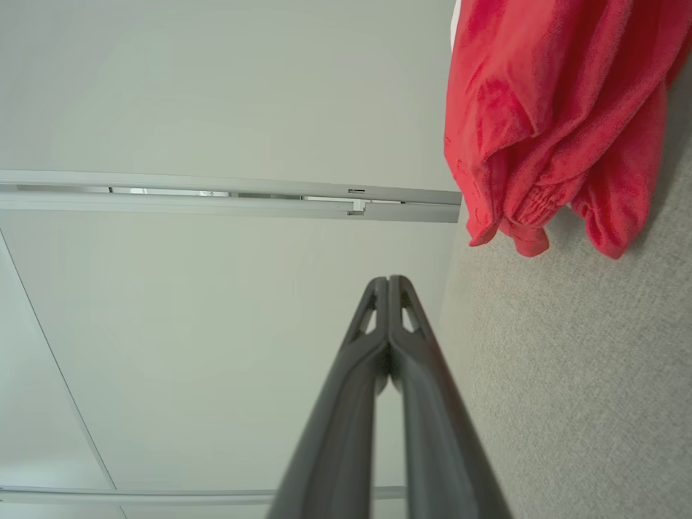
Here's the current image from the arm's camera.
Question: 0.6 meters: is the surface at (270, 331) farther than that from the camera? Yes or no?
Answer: Yes

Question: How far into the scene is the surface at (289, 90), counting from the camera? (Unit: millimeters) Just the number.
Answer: 652

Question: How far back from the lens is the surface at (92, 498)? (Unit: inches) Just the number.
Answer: 46

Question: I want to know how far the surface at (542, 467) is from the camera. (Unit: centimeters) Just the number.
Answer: 21

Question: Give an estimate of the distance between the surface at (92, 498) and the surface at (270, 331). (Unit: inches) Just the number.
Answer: 36

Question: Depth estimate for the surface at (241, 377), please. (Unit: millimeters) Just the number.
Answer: 962

